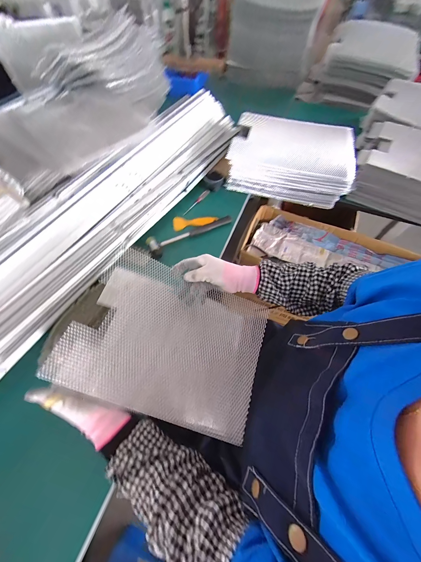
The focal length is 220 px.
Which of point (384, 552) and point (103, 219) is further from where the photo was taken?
point (103, 219)

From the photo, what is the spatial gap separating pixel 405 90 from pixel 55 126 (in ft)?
3.333

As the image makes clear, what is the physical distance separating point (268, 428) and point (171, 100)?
120.4cm

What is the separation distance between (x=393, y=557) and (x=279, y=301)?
1.051ft

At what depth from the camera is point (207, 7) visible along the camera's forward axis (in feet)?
5.990

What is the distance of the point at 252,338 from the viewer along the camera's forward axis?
44.7 cm

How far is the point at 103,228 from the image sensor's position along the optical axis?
522 mm

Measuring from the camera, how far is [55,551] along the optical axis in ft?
1.471

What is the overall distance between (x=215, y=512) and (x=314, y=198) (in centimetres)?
71.5

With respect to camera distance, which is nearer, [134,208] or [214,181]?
[134,208]

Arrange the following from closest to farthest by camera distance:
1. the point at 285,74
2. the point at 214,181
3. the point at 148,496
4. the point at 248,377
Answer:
the point at 148,496
the point at 248,377
the point at 214,181
the point at 285,74

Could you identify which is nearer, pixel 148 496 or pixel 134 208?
pixel 148 496

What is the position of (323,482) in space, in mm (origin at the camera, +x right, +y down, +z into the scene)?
(98, 174, 190)

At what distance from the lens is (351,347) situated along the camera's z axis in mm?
247

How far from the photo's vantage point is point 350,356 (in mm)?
242

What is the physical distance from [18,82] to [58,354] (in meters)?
1.198

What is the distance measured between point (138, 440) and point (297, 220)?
31.52 inches

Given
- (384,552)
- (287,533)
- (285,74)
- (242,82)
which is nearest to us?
(384,552)

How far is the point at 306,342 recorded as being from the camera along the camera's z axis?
304mm

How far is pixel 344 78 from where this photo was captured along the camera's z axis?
762 mm

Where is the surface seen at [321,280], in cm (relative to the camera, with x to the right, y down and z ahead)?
(21.6, -0.2, 42.6)

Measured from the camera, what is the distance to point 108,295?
0.432m

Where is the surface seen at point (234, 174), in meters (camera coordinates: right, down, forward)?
(0.069, -0.313, 0.643)
